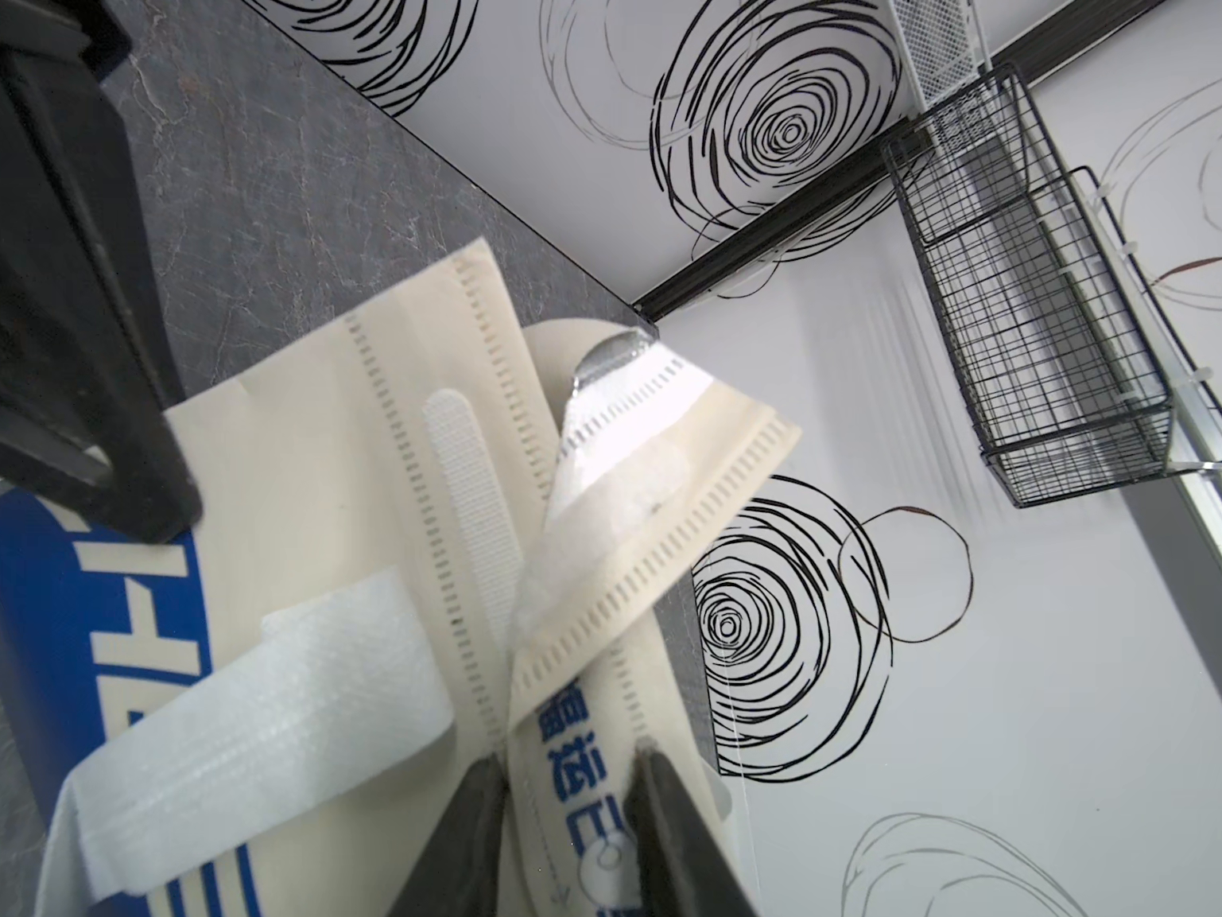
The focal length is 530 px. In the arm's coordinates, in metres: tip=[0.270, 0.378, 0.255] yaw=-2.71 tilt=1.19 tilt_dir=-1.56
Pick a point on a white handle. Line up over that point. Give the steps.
White handle: at (268, 702)
Spot straight below the gripper: (574, 780)
Gap right in the image ≈ -0.041 m
Gap up in the image ≈ 0.011 m
Image right, in the arm's axes = (cos(yaw), sin(yaw)) = (cos(-2.71), sin(-2.71)) = (-0.908, -0.418)
Image up, in the arm's axes = (-sin(yaw), cos(yaw)) = (0.418, -0.908)
Move = gap right * image right + gap up * image up = -0.041 * (-0.908, -0.418) + 0.011 * (0.418, -0.908) = (0.042, 0.007) m
Goal = tip + move = (0.270, 0.378) + (0.042, 0.007) = (0.312, 0.385) m
Length of the move = sqrt(0.042^2 + 0.007^2) = 0.043 m
Lined up before the move (within 0.02 m)? 0.043 >= 0.02, so no
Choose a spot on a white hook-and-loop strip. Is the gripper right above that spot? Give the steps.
White hook-and-loop strip: at (474, 504)
Spot straight below the gripper: (574, 780)
Gap right in the image ≈ -0.031 m
Gap up in the image ≈ 0.037 m
Image right, in the arm's axes = (cos(yaw), sin(yaw)) = (cos(-2.71), sin(-2.71)) = (-0.908, -0.418)
Image up, in the arm's axes = (-sin(yaw), cos(yaw)) = (0.418, -0.908)
Move = gap right * image right + gap up * image up = -0.031 * (-0.908, -0.418) + 0.037 * (0.418, -0.908) = (0.044, -0.021) m
Goal = tip + move = (0.270, 0.378) + (0.044, -0.021) = (0.314, 0.357) m
Length of the move = sqrt(0.044^2 + (-0.021)^2) = 0.049 m
Lined up (within 0.02 m)? 0.049 >= 0.02, so no
